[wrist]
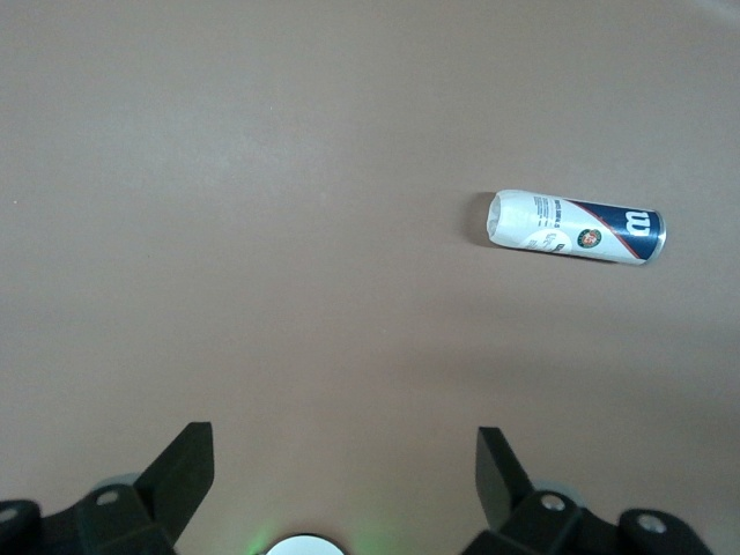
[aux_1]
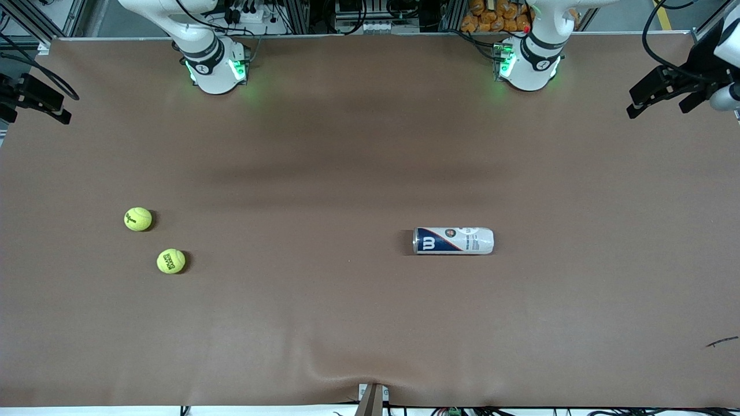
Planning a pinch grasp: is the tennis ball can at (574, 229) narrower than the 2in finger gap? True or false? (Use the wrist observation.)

False

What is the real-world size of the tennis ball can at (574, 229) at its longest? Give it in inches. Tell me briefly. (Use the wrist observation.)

I make the tennis ball can at (574, 229) about 8.9in.

